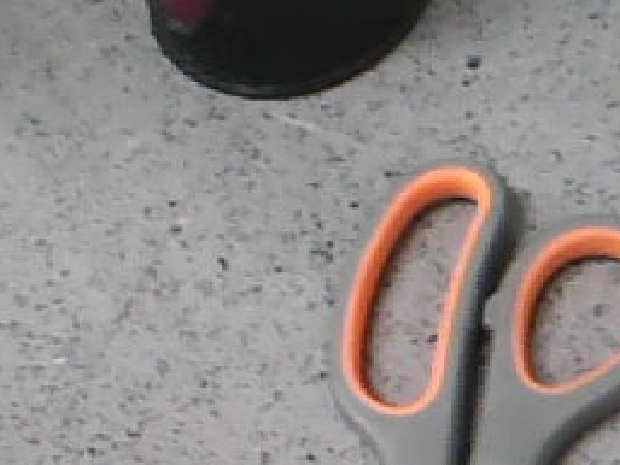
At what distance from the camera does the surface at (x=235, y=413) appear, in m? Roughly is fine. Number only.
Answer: 0.28
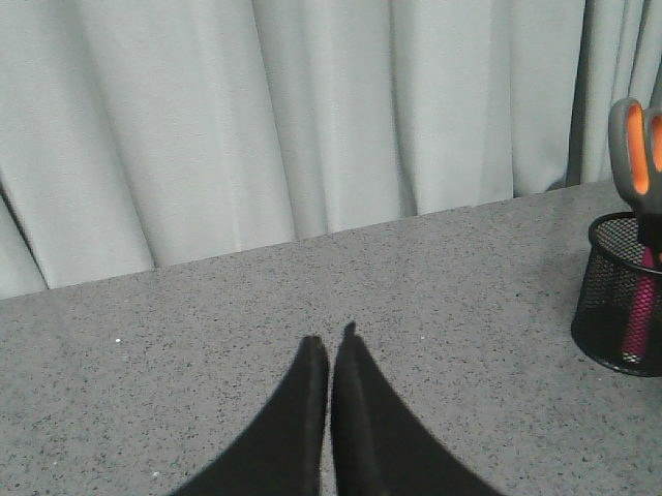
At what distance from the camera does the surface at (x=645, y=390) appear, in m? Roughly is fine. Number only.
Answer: 0.37
